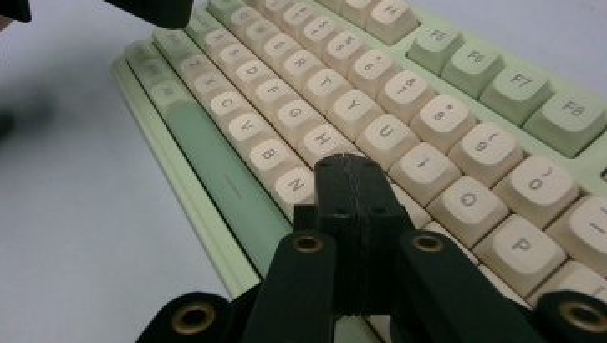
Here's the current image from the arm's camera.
lens-to-surface at (x=495, y=96) distance = 12.7 cm.
the surface at (x=392, y=139) distance from lens = 13.0 cm.
the surface at (x=392, y=139) ↔ the surface at (x=34, y=236) distance = 17.6 cm.
distance from the surface at (x=306, y=317) to the surface at (x=532, y=89) = 11.5 cm.
